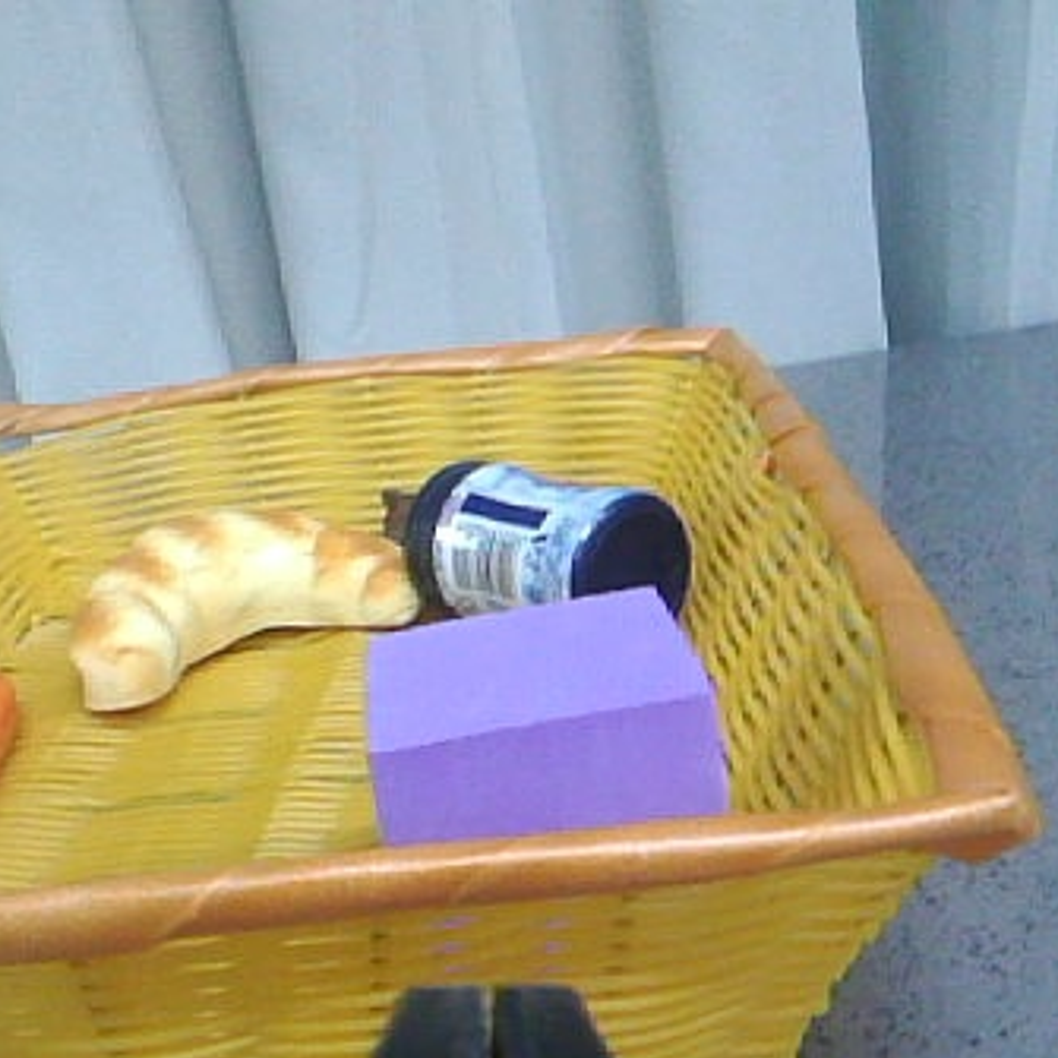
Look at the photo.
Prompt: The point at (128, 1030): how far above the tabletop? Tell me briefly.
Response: Its height is 2.1 inches.

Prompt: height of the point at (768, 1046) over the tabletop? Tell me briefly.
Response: It's 0.8 inches up.

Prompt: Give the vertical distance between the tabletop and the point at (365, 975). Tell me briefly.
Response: It's 2.3 inches up.

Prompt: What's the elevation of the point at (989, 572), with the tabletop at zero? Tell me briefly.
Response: It's 0.0 inches up.

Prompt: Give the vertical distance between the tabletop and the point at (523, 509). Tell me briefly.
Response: Its height is 2.0 inches.

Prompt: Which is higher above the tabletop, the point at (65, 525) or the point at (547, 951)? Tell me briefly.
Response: The point at (547, 951) is higher.

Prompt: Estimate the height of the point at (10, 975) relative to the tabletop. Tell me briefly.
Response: It's 2.7 inches up.

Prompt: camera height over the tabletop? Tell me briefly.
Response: The camera is at 7.4 inches.

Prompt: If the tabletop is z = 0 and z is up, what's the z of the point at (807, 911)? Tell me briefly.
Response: Its height is 2.2 inches.

